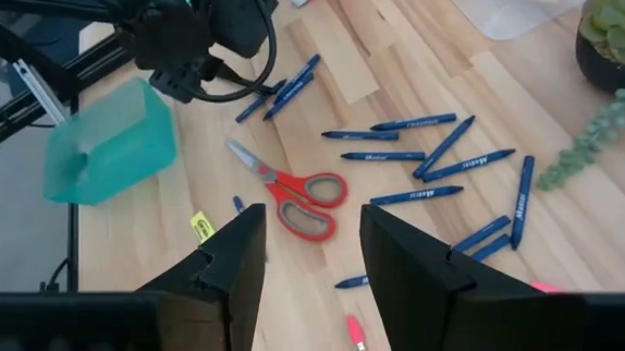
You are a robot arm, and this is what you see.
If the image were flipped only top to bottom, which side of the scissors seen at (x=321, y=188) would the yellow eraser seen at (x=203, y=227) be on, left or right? left
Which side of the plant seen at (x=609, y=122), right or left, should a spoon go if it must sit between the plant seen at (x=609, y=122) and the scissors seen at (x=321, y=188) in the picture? left
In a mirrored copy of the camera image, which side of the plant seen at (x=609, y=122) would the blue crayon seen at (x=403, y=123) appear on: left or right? right
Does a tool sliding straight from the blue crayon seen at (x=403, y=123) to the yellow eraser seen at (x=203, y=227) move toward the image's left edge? yes
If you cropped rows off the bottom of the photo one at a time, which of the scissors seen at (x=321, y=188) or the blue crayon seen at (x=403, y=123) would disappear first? the scissors
